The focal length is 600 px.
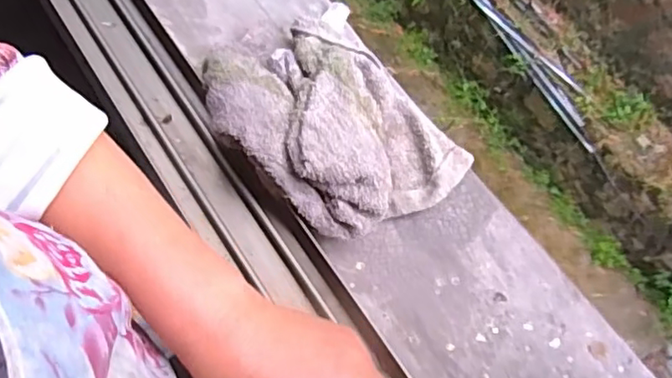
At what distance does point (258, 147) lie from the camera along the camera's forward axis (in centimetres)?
39.8

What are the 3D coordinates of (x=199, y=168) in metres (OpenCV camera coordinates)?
(-0.105, -0.015, 0.450)

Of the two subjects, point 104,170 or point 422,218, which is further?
point 422,218

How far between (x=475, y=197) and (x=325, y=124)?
13.3 centimetres

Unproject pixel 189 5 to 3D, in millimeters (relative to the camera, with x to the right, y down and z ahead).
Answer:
(-131, -162, 529)

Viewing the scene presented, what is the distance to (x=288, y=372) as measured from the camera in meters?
0.304

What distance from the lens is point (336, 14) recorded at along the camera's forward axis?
531mm

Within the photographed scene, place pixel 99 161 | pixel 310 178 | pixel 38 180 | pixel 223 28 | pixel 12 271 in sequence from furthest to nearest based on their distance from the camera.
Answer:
pixel 223 28 → pixel 310 178 → pixel 99 161 → pixel 38 180 → pixel 12 271

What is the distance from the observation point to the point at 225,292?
1.052 feet

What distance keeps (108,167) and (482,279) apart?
26.9 cm

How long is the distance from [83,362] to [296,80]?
28.6cm

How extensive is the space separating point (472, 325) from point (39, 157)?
0.980 feet

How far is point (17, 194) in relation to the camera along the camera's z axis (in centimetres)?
28.8

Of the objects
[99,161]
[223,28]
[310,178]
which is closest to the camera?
[99,161]

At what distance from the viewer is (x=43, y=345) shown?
0.192 meters

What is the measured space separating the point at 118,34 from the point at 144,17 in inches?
1.07

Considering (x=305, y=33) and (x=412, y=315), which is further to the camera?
(x=305, y=33)

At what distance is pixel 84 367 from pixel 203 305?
0.102 metres

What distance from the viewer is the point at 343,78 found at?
442 millimetres

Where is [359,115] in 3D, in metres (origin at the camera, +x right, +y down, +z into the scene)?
(0.015, -0.051, 0.432)

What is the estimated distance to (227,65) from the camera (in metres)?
0.426

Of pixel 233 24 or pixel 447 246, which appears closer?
pixel 447 246

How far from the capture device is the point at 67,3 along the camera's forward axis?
0.505 m
